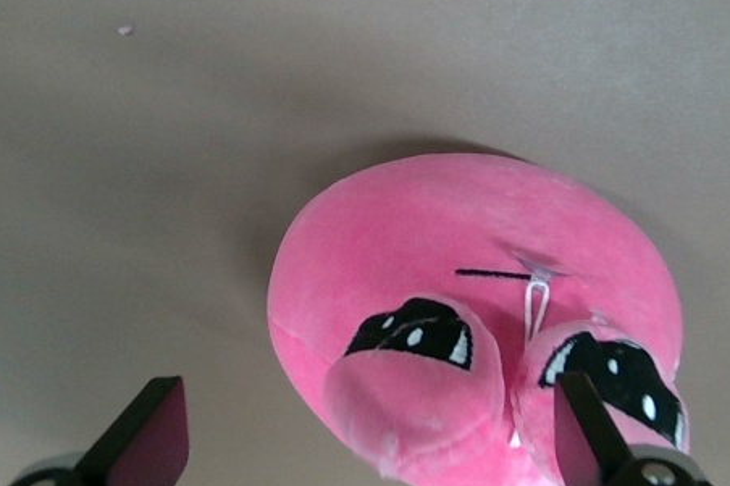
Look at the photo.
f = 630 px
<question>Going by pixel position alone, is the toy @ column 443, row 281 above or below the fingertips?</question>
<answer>In the image, the toy @ column 443, row 281 is above the fingertips.</answer>
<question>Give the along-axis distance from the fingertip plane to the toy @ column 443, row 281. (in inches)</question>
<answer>Estimated 2.3 inches.</answer>
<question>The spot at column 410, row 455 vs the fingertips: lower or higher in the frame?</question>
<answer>In the frame, the spot at column 410, row 455 appears lower than the fingertips.</answer>
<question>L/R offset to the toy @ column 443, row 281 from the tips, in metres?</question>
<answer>Should be 0.022 metres to the right.</answer>
